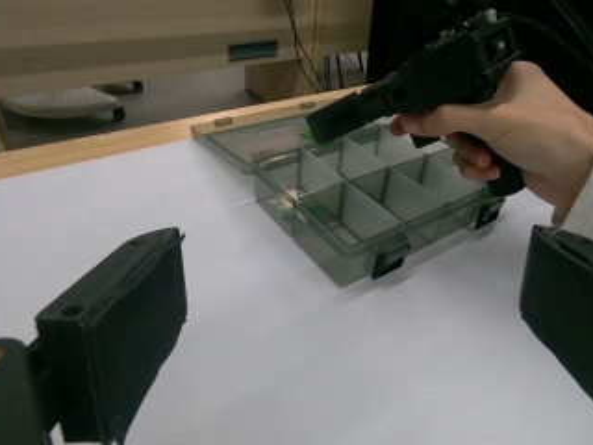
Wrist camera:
Between the spot at (x=17, y=201) and the spot at (x=50, y=60), the lens is nearest to the spot at (x=17, y=201).
Weighing the organizer box at (x=362, y=199) against the spot at (x=167, y=58) for camera distance, the nearer is the organizer box at (x=362, y=199).
Of the spot at (x=295, y=349) and the spot at (x=21, y=262), the camera is closer to the spot at (x=295, y=349).
From the look of it, the spot at (x=490, y=316) is 27 cm from the camera.
The spot at (x=269, y=306) appears at a camera distance of 27 cm.
The actual distance between the spot at (x=490, y=316) and the organizer box at (x=362, y=199) is close to 12 cm.
